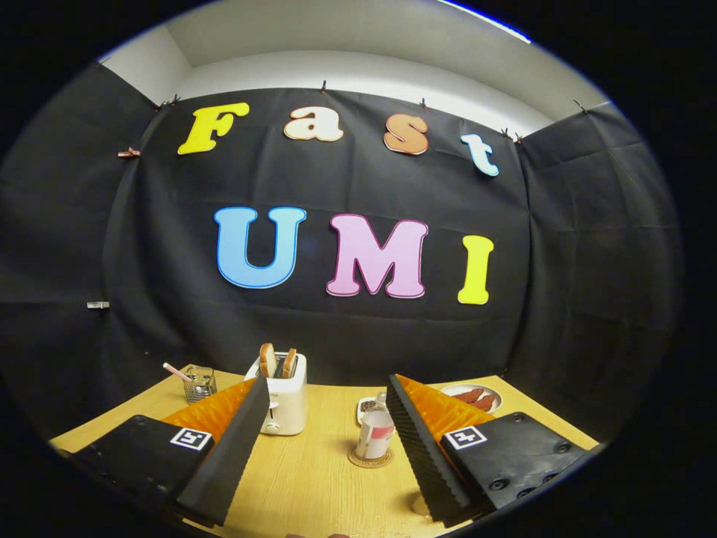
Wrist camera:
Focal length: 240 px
sensor-to-white toaster seen at (283, 400) distance - 38.5 centimetres
the spot at (227, 337) depth value - 68.2 centimetres
extra camera distance the spot at (532, 338) compared to the spot at (488, 391) - 31.4 centimetres
foreground pick, the spot at (454, 362) vs the plate seen at (473, 396) - the plate seen at (473, 396)
Distance (the spot at (488, 391), the plate seen at (473, 396)) - 7.6 centimetres
the spot at (454, 362) ↔ the white toaster seen at (283, 400) distance - 74.6 centimetres
